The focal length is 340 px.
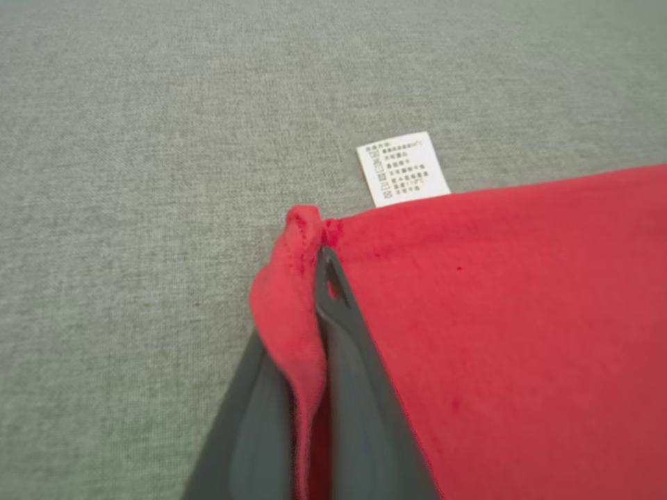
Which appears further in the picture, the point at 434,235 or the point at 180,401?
the point at 434,235

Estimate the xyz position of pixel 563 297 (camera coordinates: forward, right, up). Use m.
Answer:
(0.101, 0.064, -0.013)

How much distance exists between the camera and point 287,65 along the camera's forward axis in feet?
0.457

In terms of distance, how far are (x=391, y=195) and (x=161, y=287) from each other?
7.6 centimetres

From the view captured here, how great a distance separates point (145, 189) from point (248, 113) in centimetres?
4.7

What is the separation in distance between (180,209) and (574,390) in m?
0.118

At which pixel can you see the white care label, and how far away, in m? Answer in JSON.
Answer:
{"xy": [403, 169], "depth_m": 0.119}

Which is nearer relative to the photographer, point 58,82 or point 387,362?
point 387,362

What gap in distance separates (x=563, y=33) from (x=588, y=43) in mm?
13

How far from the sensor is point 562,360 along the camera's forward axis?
93 millimetres

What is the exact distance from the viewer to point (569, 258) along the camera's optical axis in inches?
4.25

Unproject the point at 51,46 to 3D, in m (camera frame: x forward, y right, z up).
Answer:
(0.133, -0.126, 0.091)

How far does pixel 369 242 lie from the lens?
101 millimetres

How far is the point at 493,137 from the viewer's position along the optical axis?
0.131 meters

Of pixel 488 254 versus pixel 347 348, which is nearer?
pixel 347 348

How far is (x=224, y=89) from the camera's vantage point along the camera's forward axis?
0.129 metres

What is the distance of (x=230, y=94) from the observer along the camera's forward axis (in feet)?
0.418

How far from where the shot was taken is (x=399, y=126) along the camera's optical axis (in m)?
0.128
